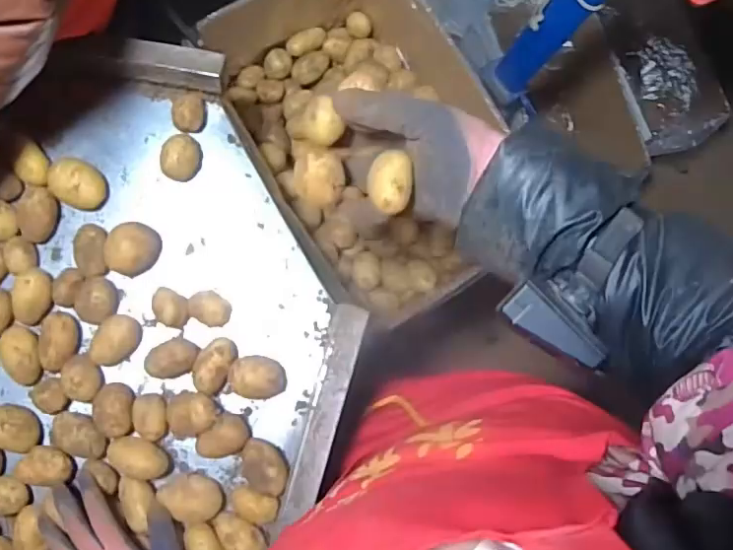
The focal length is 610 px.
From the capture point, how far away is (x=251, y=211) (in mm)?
571

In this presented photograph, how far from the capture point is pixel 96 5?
48.6cm

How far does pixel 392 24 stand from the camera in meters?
0.780

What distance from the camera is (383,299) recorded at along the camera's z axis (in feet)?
2.575

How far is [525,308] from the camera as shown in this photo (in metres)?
0.353

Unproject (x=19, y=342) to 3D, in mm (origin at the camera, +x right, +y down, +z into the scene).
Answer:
(-323, 69, 495)

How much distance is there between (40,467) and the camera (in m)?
0.482

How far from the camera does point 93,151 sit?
55.5 cm

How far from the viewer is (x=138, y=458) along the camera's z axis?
0.494 meters

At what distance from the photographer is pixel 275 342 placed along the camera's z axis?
56.1cm

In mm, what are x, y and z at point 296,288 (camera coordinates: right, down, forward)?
(-67, 13, 578)
